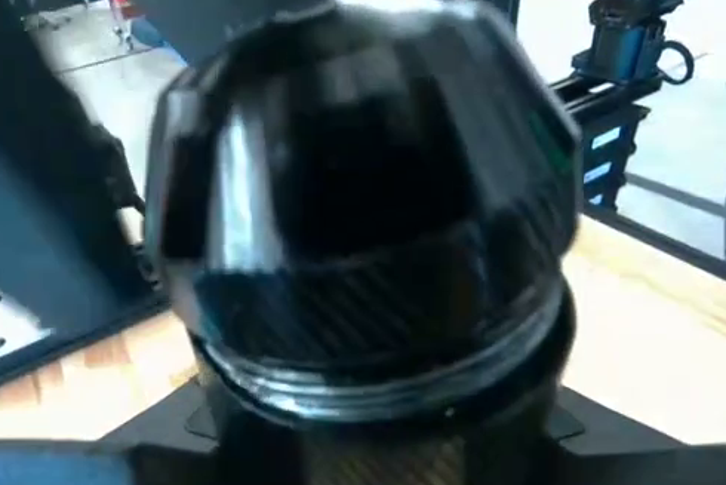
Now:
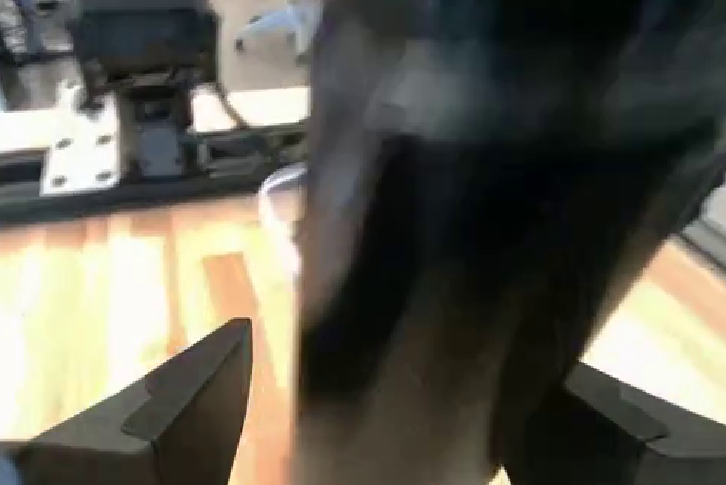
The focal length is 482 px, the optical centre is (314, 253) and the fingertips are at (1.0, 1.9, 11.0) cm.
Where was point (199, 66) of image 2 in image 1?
[111, 190]
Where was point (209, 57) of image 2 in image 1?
[116, 179]
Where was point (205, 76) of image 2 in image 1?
[120, 197]
